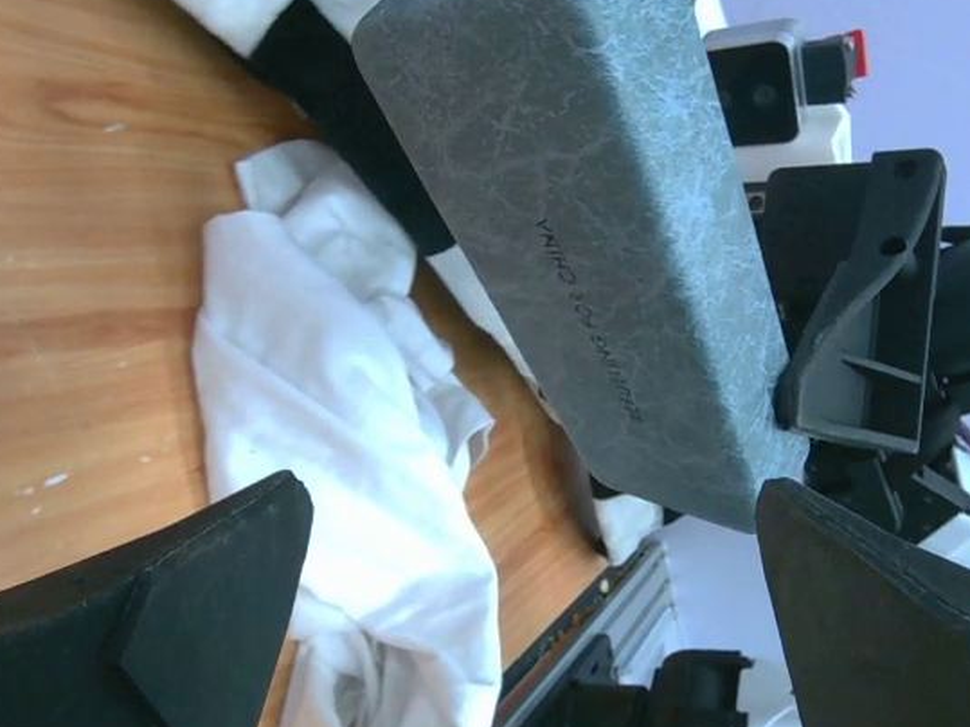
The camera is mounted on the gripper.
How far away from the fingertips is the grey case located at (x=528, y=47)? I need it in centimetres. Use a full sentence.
From the end effector fingertips to the grey case located at (x=528, y=47) it is 8.0 centimetres.
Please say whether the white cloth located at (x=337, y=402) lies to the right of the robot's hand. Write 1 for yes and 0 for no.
0
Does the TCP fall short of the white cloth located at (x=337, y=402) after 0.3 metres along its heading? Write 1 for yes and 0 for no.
0
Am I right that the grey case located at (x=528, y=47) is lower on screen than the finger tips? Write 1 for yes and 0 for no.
0.
